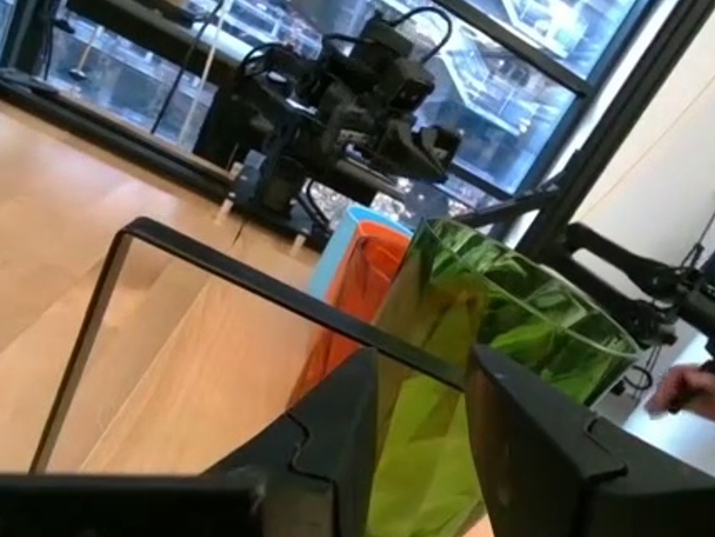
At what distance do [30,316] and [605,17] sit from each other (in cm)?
240.4

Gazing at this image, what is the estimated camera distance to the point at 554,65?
7.336 ft

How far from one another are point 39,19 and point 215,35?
12.44 inches

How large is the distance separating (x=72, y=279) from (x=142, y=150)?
0.380m

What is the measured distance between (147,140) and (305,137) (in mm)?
247

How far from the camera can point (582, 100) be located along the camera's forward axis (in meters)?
2.286

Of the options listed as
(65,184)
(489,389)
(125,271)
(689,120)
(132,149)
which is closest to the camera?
(489,389)

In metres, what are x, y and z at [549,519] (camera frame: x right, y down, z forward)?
(0.023, 0.030, 0.065)

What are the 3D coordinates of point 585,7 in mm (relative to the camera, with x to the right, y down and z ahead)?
(917, -1047, 2141)

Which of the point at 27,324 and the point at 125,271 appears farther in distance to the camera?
the point at 27,324

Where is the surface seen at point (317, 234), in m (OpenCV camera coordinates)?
(-0.056, -0.048, 0.769)

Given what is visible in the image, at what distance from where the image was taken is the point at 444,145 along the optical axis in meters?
0.660

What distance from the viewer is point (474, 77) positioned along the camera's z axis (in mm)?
2291

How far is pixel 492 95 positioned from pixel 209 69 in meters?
1.530

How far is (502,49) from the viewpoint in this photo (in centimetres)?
223.9

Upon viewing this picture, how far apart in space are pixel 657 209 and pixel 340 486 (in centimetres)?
290.8

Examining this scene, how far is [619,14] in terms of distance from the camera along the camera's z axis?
6.999 feet

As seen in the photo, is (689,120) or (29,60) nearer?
(29,60)

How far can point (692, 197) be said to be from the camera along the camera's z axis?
2.520 metres

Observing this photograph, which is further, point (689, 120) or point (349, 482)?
point (689, 120)

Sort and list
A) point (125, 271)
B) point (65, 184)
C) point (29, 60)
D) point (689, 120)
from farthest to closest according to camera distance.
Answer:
1. point (689, 120)
2. point (29, 60)
3. point (65, 184)
4. point (125, 271)

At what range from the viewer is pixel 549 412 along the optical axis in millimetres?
73

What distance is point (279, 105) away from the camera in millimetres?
758
